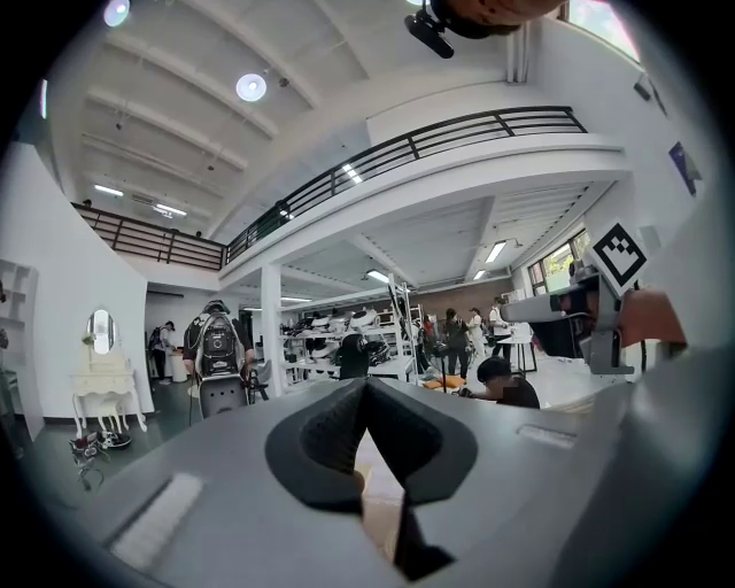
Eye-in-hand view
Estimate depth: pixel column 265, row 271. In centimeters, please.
266.3
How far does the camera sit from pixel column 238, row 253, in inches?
150.4
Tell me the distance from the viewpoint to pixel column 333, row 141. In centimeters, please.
389.8
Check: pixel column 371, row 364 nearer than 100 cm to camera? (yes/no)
no
